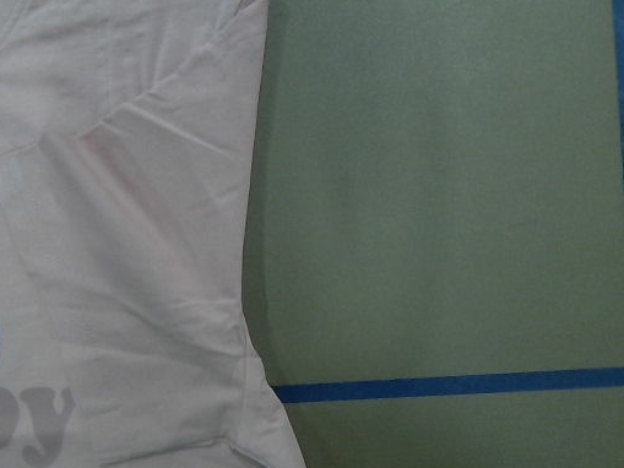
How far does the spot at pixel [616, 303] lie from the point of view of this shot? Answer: 289 mm
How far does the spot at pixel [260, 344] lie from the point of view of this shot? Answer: 303 mm
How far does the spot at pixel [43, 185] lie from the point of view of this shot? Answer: 309 mm
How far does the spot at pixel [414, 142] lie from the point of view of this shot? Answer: 296 mm
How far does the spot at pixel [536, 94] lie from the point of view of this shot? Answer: 291 mm
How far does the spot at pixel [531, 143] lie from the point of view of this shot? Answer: 292 mm
